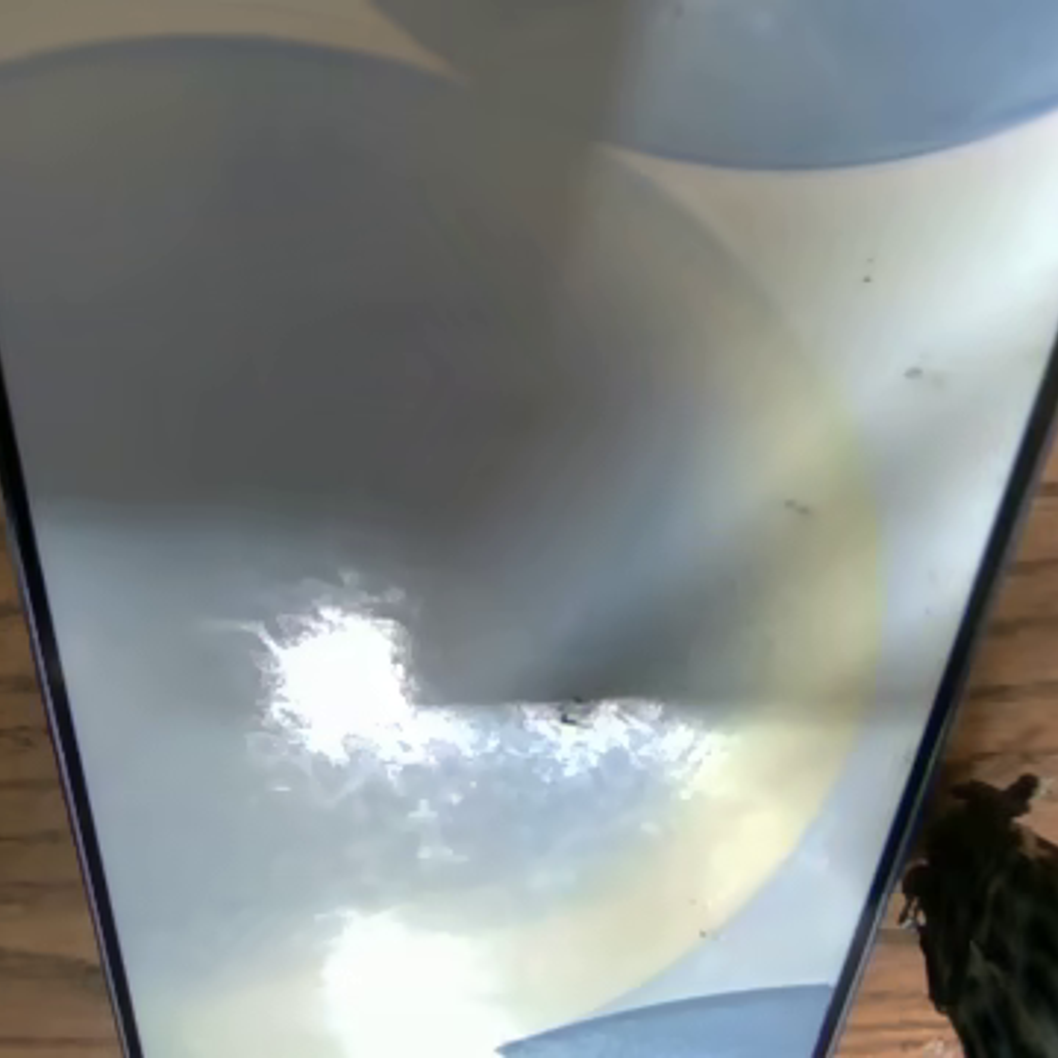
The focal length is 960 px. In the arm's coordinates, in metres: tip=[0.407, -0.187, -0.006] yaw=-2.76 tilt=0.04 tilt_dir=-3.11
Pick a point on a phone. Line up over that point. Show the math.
Phone: at (524, 442)
Where the gripper would land: (398, 868)
Offset right in the picture ~ 0.009 m
Offset up in the picture ~ 0.047 m
Picture right, in the arm's axes = (cos(yaw), sin(yaw)) = (cos(-2.76), sin(-2.76)) = (-0.928, -0.372)
Picture up, in the arm's axes = (-sin(yaw), cos(yaw)) = (0.372, -0.928)
Move = offset right * picture right + offset up * picture up = 0.009 * (-0.928, -0.372) + 0.047 * (0.372, -0.928) = (0.009, -0.047) m
New position = tip + move = (0.407, -0.187) + (0.009, -0.047) = (0.416, -0.234) m
Distance to move = sqrt(0.009**2 + (-0.047)**2) = 0.048 m
Lined up already (within 0.02 m)? 0.048 >= 0.02, so no
